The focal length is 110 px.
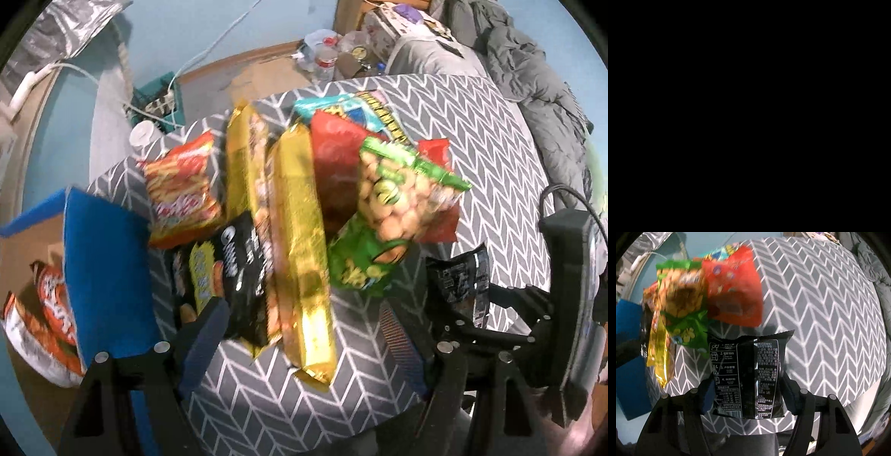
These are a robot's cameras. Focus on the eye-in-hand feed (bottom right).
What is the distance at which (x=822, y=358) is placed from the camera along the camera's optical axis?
0.358ft

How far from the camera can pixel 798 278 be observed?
0.397 ft

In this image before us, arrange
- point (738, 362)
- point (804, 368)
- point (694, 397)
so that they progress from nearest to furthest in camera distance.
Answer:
point (694, 397) < point (738, 362) < point (804, 368)

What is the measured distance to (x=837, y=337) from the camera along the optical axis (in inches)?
4.27

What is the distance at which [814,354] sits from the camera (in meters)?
0.11

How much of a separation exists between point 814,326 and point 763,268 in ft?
0.35

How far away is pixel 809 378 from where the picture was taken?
10.9cm

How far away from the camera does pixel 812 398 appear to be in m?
0.06

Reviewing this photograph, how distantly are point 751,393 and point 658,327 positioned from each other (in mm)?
139

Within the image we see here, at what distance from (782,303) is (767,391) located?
0.10m

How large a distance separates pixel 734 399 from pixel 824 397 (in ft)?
0.27

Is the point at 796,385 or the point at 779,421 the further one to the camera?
the point at 779,421

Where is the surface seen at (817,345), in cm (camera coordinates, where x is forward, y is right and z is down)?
(11.1, 7.7, 0.2)

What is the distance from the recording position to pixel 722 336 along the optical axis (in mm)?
124

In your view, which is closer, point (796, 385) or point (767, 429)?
point (796, 385)

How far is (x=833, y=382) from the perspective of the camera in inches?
4.10

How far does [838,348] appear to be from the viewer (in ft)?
0.35

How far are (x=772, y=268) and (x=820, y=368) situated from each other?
15.1 cm

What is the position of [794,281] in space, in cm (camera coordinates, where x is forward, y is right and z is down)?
(12.1, 5.7, -8.6)

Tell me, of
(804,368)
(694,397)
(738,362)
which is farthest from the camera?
(804,368)

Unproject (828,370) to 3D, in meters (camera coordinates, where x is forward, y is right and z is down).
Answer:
(0.107, 0.094, 0.033)
